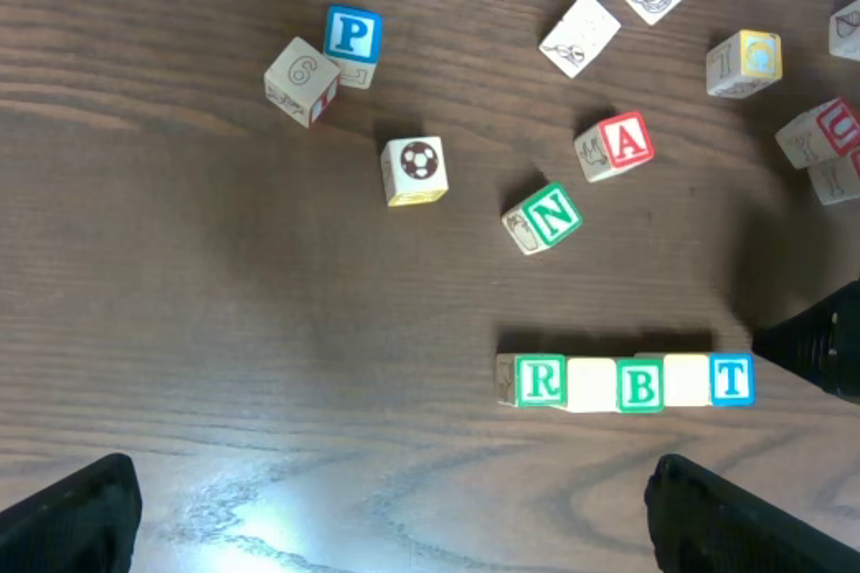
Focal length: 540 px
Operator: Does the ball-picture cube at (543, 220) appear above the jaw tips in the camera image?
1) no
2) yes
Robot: 2) yes
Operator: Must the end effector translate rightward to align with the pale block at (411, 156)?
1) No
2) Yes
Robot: 2) Yes
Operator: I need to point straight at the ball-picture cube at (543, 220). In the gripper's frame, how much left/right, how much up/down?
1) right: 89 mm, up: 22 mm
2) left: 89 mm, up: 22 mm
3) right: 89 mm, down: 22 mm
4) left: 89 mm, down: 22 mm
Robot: 3) right: 89 mm, down: 22 mm
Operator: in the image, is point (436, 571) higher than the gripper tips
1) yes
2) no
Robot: 2) no
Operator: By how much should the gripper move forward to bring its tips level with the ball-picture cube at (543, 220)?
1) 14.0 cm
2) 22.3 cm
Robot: 2) 22.3 cm
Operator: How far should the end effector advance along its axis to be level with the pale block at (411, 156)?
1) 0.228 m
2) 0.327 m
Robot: 1) 0.228 m
